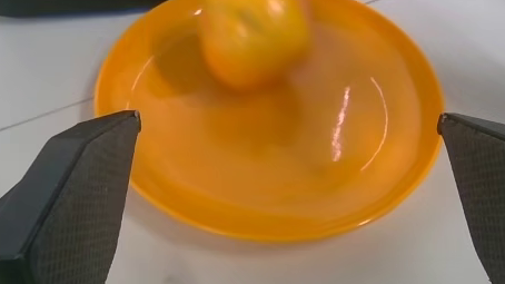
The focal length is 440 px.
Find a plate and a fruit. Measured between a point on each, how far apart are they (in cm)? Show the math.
Plate: at (313, 156), depth ≈ 23.8 cm
Fruit: at (254, 22), depth ≈ 23.4 cm
Gap across the image ≈ 7.8 cm
Depth gap = 23.8 − 23.4 = 0.4 cm
Distance = √(gap across the image² + depth gap²) = √(7.8² + 0.4²) = 7.8 cm
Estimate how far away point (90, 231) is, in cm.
7.3
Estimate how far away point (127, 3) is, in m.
0.325
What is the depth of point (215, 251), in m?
0.203
